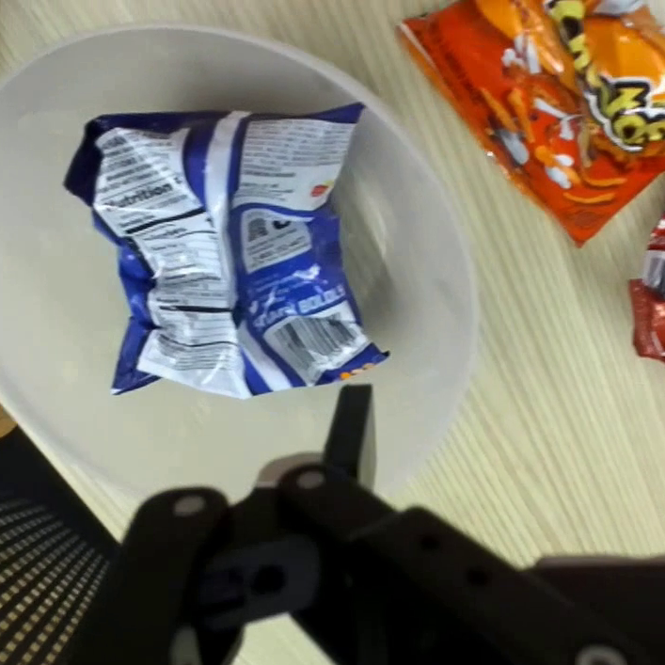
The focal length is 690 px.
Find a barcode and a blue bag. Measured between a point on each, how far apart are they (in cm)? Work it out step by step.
Barcode: pixel (313, 340), depth ≈ 30.8 cm
Blue bag: pixel (226, 255), depth ≈ 26.7 cm
Difference across the image ≈ 4.3 cm
Depth difference = 30.8 - 26.7 = 4.1 cm
Total distance = √(difference across the image² + depth difference²) = √(4.3² + 4.1²) = 5.9 cm
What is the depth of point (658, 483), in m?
0.374
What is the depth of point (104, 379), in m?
0.320
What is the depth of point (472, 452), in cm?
37.7
